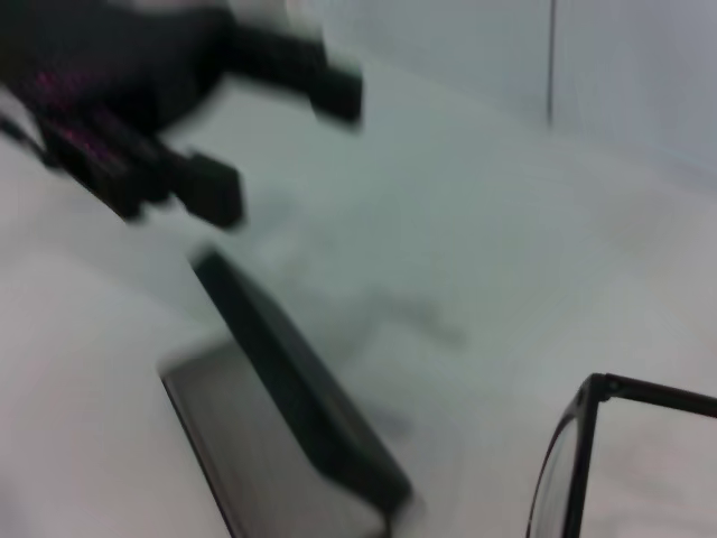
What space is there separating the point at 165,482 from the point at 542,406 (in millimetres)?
199

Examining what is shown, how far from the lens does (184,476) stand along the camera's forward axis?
350 mm

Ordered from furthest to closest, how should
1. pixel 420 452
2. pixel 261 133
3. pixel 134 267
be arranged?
pixel 261 133
pixel 134 267
pixel 420 452

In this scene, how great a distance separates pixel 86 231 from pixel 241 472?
0.900ft

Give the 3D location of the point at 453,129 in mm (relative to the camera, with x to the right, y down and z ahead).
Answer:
(75, -122, 584)

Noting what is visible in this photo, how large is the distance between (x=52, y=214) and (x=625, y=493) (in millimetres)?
467

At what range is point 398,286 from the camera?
44.4 cm

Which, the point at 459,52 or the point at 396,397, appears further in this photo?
the point at 459,52

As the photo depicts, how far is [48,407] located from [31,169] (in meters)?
0.300

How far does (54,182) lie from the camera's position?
59.4 centimetres

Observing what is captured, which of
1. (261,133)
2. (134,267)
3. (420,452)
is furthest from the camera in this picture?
(261,133)

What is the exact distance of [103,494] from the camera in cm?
34.7

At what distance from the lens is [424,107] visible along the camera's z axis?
2.032 feet

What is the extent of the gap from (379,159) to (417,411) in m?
0.260

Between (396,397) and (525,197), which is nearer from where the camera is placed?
(396,397)

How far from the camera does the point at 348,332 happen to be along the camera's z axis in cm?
41.7

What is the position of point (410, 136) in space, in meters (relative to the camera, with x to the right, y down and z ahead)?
(0.038, -0.116, 0.585)

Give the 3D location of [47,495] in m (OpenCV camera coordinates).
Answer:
(-0.163, 0.115, 0.351)

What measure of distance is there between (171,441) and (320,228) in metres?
0.195

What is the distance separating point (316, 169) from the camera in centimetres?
56.2

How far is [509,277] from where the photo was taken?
0.440 metres

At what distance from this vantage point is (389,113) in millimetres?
619
